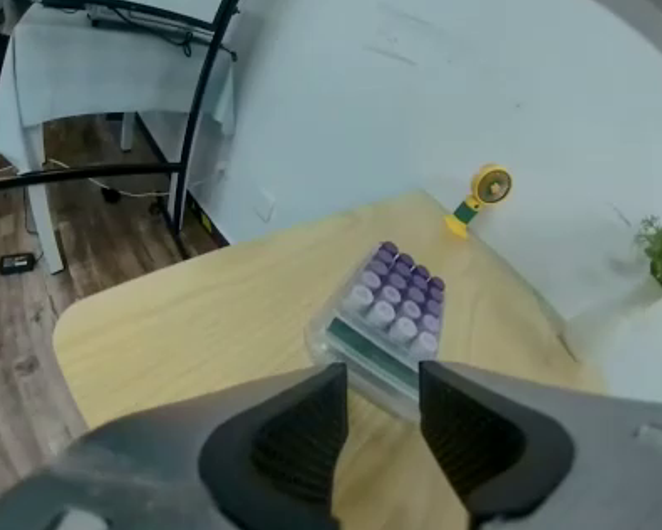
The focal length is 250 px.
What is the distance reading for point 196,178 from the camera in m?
1.034

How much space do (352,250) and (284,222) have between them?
581 millimetres

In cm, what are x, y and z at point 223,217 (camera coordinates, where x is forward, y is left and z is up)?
(99.9, 43.8, 18.5)

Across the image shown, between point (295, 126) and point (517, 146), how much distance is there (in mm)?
570

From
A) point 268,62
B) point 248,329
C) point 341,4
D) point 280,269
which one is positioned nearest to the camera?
point 248,329

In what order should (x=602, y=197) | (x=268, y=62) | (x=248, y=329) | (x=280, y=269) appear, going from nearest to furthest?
(x=248, y=329) → (x=280, y=269) → (x=602, y=197) → (x=268, y=62)

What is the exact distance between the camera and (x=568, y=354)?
326mm

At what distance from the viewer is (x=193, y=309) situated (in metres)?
0.157

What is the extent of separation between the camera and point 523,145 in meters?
0.365

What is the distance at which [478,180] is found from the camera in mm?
369

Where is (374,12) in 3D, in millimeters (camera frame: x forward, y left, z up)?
(421, -78, 595)

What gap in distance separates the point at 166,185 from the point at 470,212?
1259 millimetres

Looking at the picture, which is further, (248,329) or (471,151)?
(471,151)

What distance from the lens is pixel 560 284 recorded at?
1.342 feet

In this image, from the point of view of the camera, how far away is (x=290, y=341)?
6.82 inches

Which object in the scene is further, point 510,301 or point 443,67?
point 443,67

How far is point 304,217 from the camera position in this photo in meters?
0.748

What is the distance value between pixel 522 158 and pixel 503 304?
0.294 meters

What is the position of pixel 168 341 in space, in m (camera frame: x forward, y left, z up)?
(0.139, 0.095, -0.045)

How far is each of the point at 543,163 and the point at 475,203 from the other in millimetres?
174

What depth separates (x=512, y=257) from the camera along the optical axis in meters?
0.456

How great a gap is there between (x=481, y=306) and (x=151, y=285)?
0.360m

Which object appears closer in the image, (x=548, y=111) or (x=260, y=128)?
(x=548, y=111)
